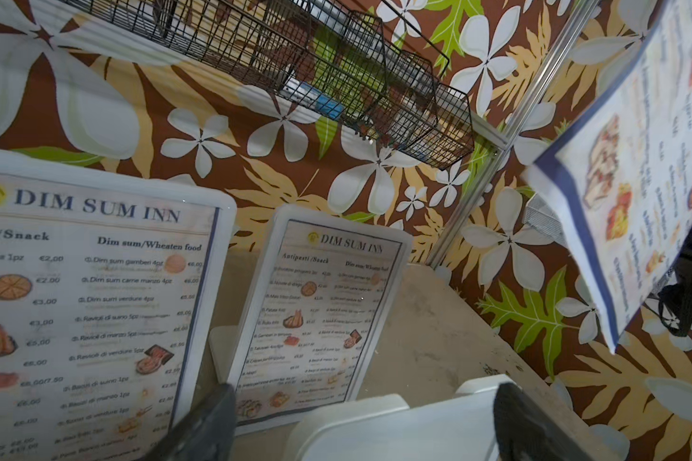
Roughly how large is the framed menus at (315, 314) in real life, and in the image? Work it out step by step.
Physical size ~ 21.7 cm
Edge pixels: (281, 424), (346, 220)
Size in pixels = sqrt((346 - 281)**2 + (424 - 220)**2) = 214 px
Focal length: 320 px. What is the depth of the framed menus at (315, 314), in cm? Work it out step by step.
Distance = focal length * physical size / size in pixels = 320 * 21.7 / 214 = 32.4 cm
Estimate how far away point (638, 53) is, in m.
0.116
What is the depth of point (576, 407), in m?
0.710
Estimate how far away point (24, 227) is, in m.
0.172
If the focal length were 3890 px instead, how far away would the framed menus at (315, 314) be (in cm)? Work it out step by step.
Distance = focal length * physical size / size in pixels = 3890 * 21.7 / 214 = 394.5 cm
